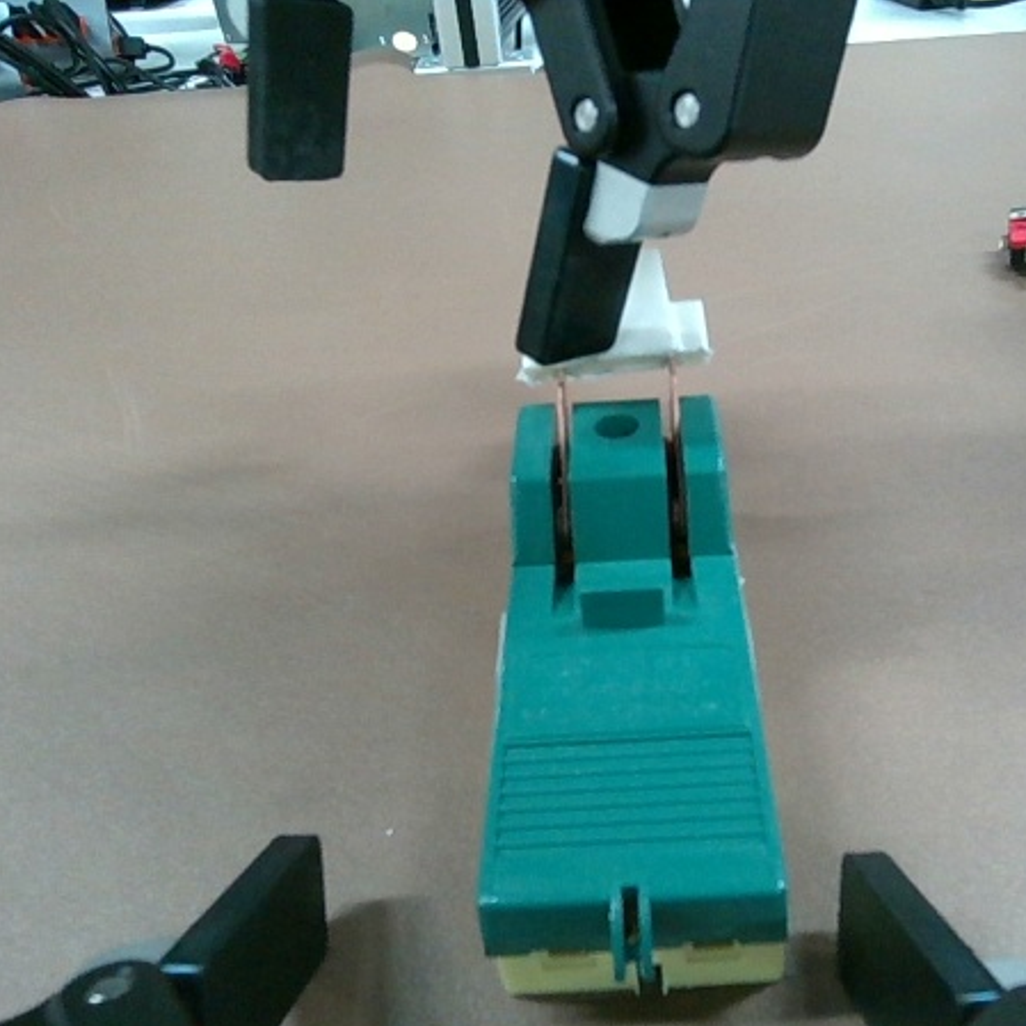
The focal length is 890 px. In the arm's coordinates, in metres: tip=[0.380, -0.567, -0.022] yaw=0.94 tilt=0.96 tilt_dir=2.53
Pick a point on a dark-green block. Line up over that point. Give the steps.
Dark-green block: at (629, 755)
Where the gripper would land: (586, 890)
Error right in the image ≈ 0.010 m
Error up in the image ≈ 0.000 m
Image right, in the arm's axes = (cos(yaw), sin(yaw)) = (cos(0.94), sin(0.94)) = (0.590, 0.808)
Image up, in the arm's axes = (-sin(yaw), cos(yaw)) = (-0.808, 0.590)
Move = error right * image right + error up * image up = 0.010 * (0.590, 0.808) + 0.000 * (-0.808, 0.590) = (0.006, 0.008) m
Goal = tip + move = (0.380, -0.567) + (0.006, 0.008) = (0.386, -0.559) m
Distance to move = sqrt(0.006^2 + 0.008^2) = 0.010 m
Lined up before moving (within 0.02 m)? 0.010 < 0.02, so yes
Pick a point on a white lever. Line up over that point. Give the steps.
White lever: at (668, 343)
Where the gripper would land: (586, 890)
Error right in the image ≈ 0.020 m
Error up in the image ≈ 0.094 m
Image right, in the arm's axes = (cos(yaw), sin(yaw)) = (cos(0.94), sin(0.94)) = (0.590, 0.808)
Image up, in the arm's axes = (-sin(yaw), cos(yaw)) = (-0.808, 0.590)
Move = error right * image right + error up * image up = 0.020 * (0.590, 0.808) + 0.094 * (-0.808, 0.590) = (-0.064, 0.072) m
Goal = tip + move = (0.380, -0.567) + (-0.064, 0.072) = (0.316, -0.495) m
Distance to move = sqrt((-0.064)^2 + 0.072^2) = 0.096 m
Lined up before moving (within 0.02 m)? 0.096 >= 0.02, so no
